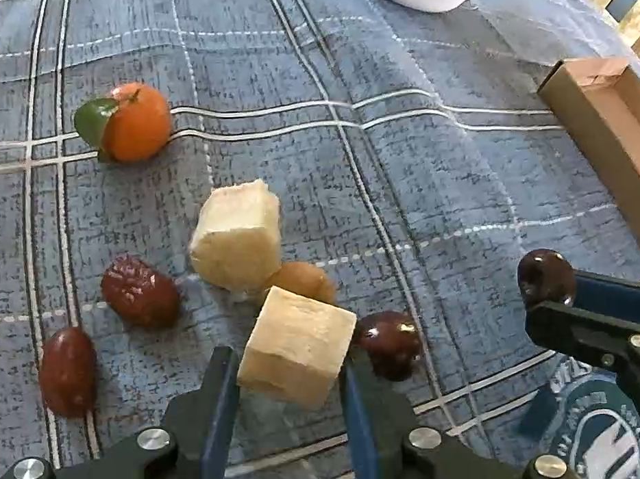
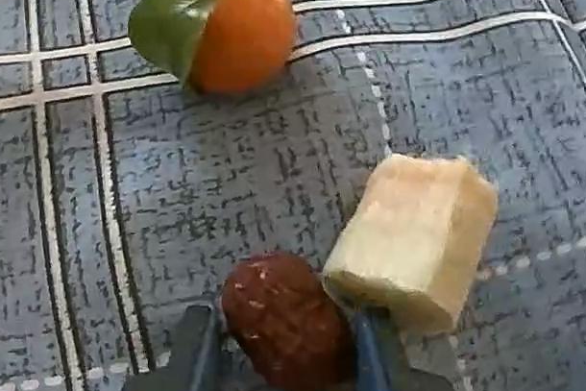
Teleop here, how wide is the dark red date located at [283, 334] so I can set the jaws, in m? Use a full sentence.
For the dark red date located at [283, 334], the width is 0.02 meters.
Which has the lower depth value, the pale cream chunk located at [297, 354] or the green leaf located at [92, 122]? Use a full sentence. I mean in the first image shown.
Looking at the pale cream chunk located at [297, 354] and the green leaf located at [92, 122], the camera sits closer to the pale cream chunk.
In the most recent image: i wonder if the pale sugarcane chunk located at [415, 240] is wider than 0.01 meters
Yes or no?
Yes
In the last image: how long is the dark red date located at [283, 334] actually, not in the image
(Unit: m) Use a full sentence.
The object referred to as the dark red date located at [283, 334] is roughly 0.03 meters long.
